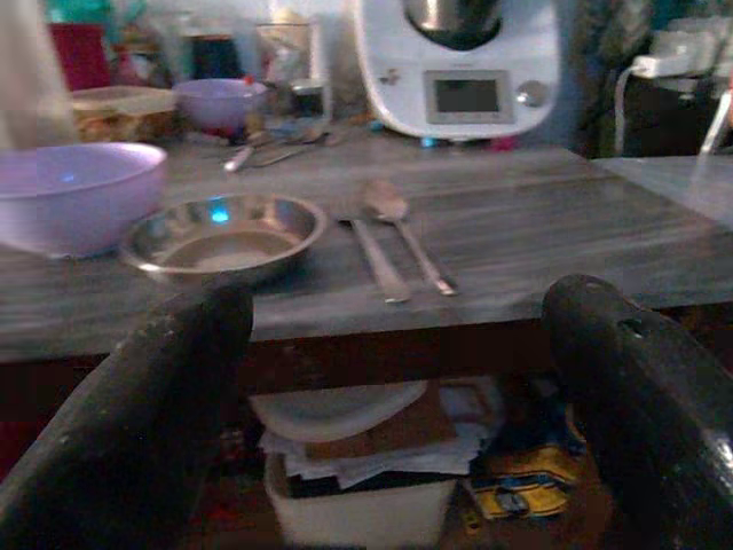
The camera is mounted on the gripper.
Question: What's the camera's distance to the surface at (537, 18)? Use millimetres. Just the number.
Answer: 662

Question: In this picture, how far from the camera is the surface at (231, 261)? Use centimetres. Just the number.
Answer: 33.6

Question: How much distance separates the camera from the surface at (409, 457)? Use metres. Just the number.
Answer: 0.723

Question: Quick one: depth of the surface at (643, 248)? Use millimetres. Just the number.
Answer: 364

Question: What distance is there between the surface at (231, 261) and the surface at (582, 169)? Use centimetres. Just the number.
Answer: 42.5

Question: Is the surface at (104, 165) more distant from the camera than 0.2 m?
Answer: Yes.

